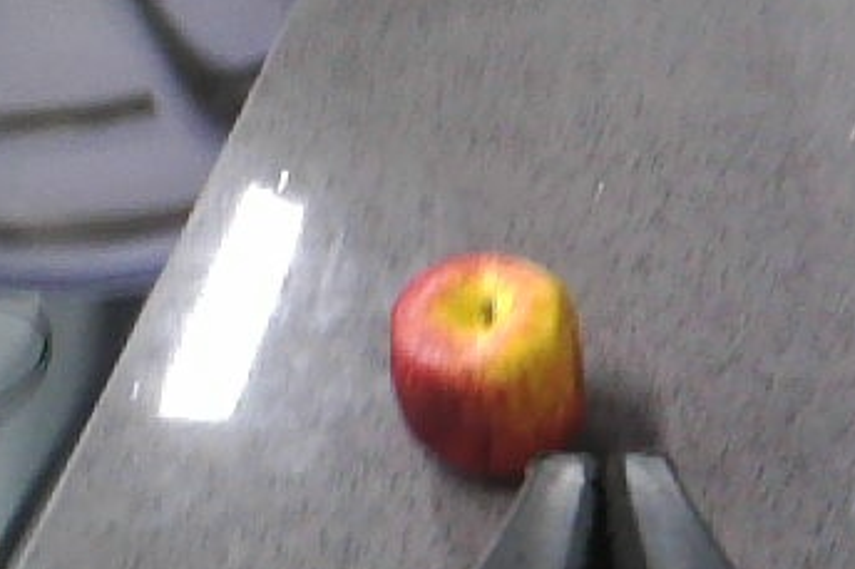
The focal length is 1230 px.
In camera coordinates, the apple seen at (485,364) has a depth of 406mm.
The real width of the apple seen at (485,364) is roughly 65mm.
